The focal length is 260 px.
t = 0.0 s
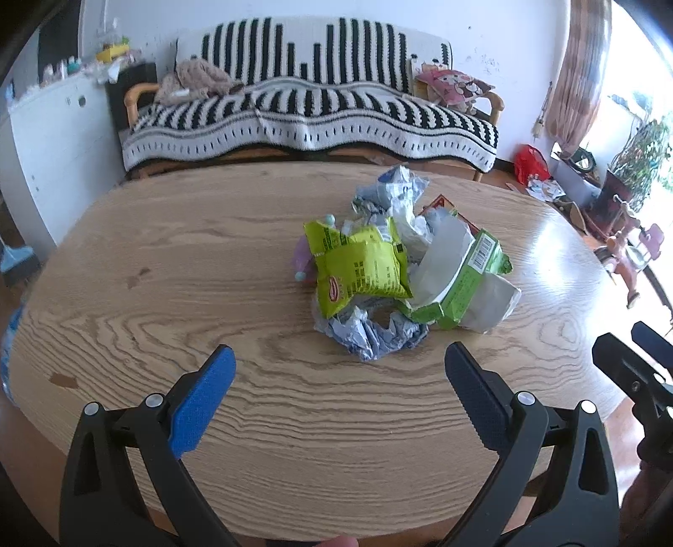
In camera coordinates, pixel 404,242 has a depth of 229 millimeters.
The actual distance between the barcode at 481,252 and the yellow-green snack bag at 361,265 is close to 120 millimeters.
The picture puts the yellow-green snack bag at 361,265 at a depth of 185 millimeters.
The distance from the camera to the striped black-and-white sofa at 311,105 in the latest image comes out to 781 millimeters.
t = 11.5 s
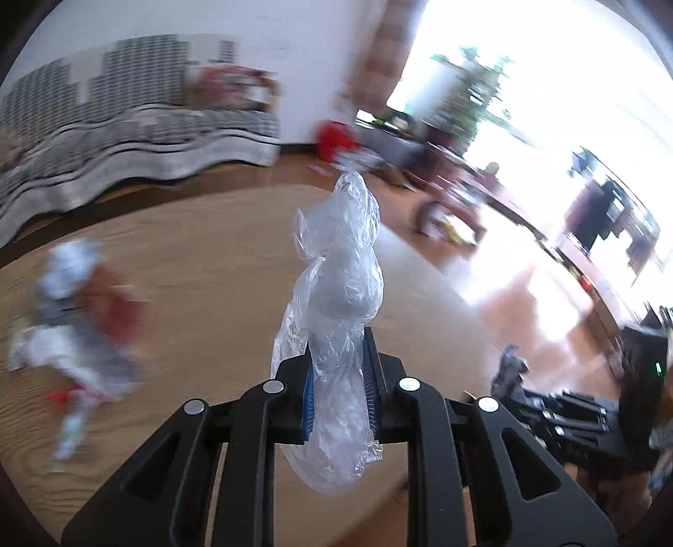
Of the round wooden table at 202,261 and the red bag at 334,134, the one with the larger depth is the red bag.
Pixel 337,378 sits 107 millimeters from the camera.
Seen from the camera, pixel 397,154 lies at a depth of 2239 millimeters.
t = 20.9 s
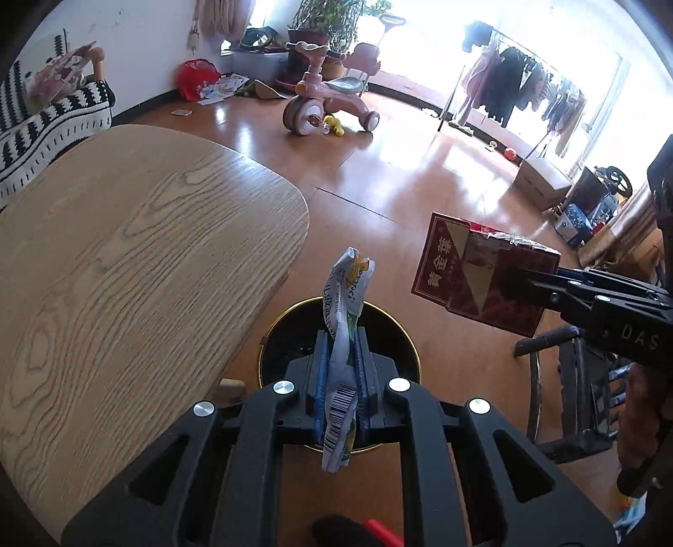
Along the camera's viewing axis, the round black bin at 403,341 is 398 millimeters out.
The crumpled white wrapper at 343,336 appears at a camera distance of 112 millimeters.
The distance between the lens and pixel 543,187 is 1486 millimeters.
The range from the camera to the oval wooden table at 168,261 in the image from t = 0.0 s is 273 millimeters.
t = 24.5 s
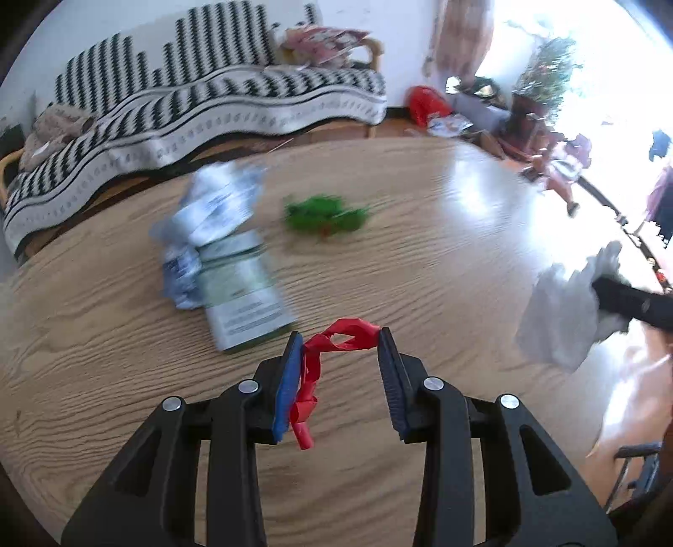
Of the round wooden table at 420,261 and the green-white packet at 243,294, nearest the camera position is the green-white packet.
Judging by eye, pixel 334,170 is 324 millimeters from the camera.
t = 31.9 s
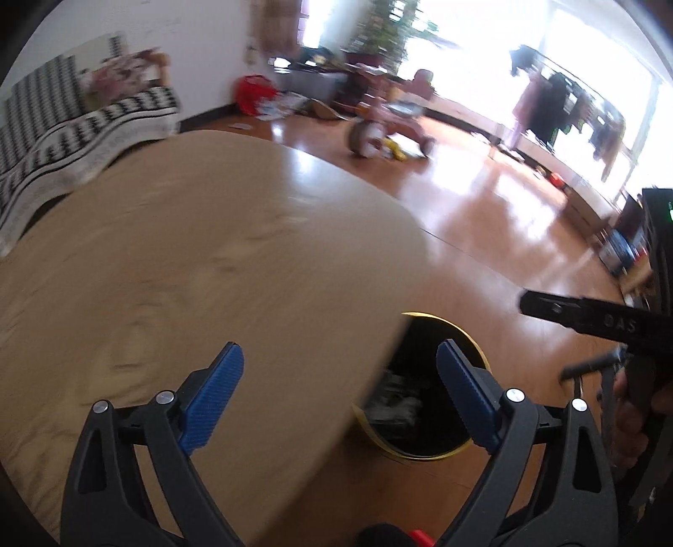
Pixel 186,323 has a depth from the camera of 162 millimeters.
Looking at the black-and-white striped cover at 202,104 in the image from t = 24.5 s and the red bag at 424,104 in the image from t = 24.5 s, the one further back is the red bag.
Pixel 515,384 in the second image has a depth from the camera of 167 millimeters.
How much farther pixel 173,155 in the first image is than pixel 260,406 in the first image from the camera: 587 millimeters.
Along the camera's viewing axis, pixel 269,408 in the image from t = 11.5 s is 68 millimeters out.
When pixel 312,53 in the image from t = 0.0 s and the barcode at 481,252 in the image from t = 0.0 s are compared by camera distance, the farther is pixel 312,53 in the image from t = 0.0 s.
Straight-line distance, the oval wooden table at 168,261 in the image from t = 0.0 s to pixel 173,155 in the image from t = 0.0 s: 784 millimeters.
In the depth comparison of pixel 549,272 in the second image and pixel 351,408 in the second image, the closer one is pixel 351,408 in the second image.
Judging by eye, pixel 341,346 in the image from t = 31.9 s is 171 millimeters from the camera.
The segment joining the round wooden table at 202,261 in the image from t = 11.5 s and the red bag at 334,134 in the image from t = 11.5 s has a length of 2021 millimeters.
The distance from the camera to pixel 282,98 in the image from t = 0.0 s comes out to 786 millimeters.
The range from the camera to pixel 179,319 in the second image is 247 millimeters.
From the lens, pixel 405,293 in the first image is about 209 millimeters away.
